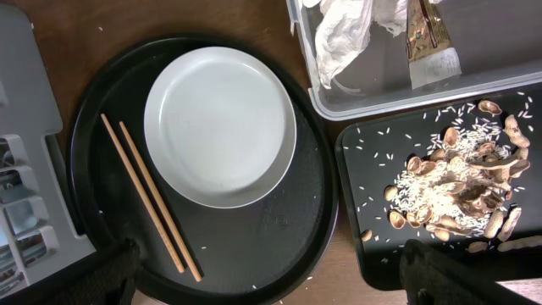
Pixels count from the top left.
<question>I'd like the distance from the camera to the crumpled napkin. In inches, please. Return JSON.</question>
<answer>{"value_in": 11}</answer>
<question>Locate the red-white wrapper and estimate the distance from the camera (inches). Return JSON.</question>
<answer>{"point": null, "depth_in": null}</answer>
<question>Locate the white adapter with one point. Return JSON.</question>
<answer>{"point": null}</answer>
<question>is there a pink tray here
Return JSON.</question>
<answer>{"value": false}</answer>
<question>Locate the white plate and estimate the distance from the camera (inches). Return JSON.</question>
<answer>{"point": [221, 127], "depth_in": 13}</answer>
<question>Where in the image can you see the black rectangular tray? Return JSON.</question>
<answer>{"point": [359, 169]}</answer>
